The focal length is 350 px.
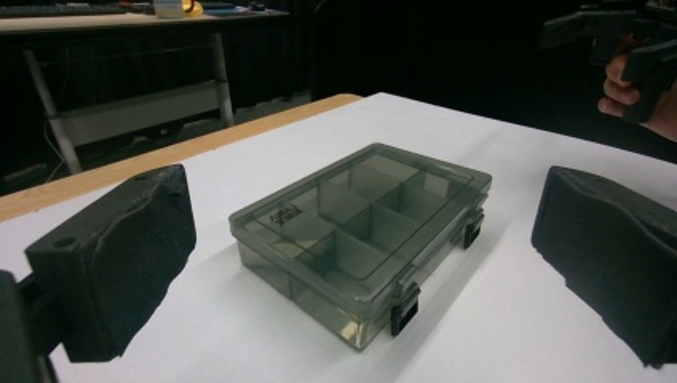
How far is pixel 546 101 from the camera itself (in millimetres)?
743

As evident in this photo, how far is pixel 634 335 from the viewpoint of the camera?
0.062 m

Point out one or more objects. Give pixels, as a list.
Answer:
- box (363, 235)

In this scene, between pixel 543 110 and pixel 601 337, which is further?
pixel 543 110

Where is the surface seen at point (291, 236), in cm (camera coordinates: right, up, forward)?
(-3.4, -3.2, 24.8)

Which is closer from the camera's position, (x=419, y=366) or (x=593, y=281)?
(x=593, y=281)

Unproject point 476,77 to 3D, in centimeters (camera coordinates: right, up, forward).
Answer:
(34.6, 28.7, 86.6)

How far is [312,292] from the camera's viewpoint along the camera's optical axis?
0.760 ft

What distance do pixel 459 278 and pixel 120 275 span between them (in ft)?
0.866

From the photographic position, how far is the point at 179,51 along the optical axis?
1.542 metres

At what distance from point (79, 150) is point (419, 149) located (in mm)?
1528

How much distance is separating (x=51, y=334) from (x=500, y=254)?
0.318 m

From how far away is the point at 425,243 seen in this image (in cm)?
24.0

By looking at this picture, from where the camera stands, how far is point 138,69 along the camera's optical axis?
1.467 m

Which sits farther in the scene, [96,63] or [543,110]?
[96,63]

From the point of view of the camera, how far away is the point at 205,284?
268 mm

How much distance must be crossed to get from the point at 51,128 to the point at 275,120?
1304 mm

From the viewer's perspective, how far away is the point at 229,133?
57.4 cm
